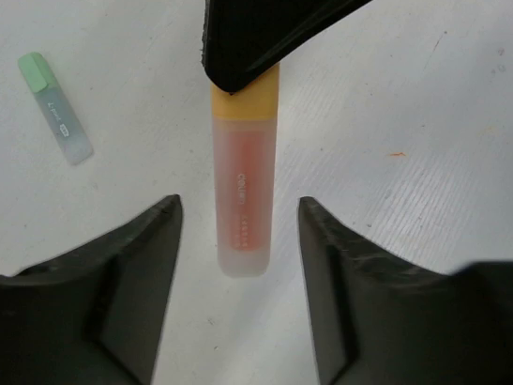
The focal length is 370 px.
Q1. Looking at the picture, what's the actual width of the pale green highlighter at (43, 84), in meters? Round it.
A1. That'd be about 0.02 m.

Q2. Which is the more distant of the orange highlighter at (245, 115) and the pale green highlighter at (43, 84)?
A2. The pale green highlighter sits farther back.

